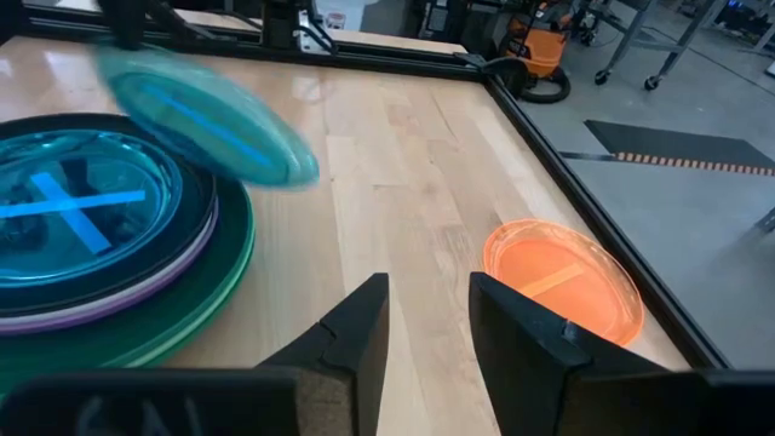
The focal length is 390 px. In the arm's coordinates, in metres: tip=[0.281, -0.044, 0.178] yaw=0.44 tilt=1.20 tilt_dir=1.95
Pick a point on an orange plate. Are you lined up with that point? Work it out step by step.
Orange plate: pixel (563, 277)
Spot straight below the gripper: below the picture
Error right in the picture ≈ 0.200 m
Error up in the picture ≈ 0.187 m
Picture right, in the arm's axes = (cos(yaw), sin(yaw)) = (cos(0.44), sin(0.44)) = (0.905, 0.426)
Picture up, in the arm's axes = (-sin(yaw), cos(yaw)) = (-0.426, 0.905)
Move = error right · picture right + error up · picture up = 0.200 · (0.905, 0.426) + 0.187 · (-0.426, 0.905) = (0.101, 0.254) m
Target = tip + move = (0.281, -0.044) + (0.101, 0.254) = (0.382, 0.210) m
Distance to move = √(0.101² + 0.254²) = 0.273 m
Lined up (within 0.02 m)? 0.273 ≥ 0.02, so no
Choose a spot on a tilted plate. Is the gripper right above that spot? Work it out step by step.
Tilted plate: pixel (199, 115)
Spot straight below the gripper: below the picture
Error right in the picture ≈ -0.121 m
Error up in the picture ≈ 0.150 m
Picture right, in the arm's axes = (cos(yaw), sin(yaw)) = (cos(0.44), sin(0.44)) = (0.905, 0.426)
Picture up, in the arm's axes = (-sin(yaw), cos(yaw)) = (-0.426, 0.905)
Move = error right · picture right + error up · picture up = -0.121 · (0.905, 0.426) + 0.150 · (-0.426, 0.905) = (-0.173, 0.084) m
Target = tip + move = (0.281, -0.044) + (-0.173, 0.084) = (0.108, 0.040) m
Distance to move = √((-0.173)² + 0.084²) = 0.192 m
Lined up (within 0.02 m)? 0.192 ≥ 0.02, so no
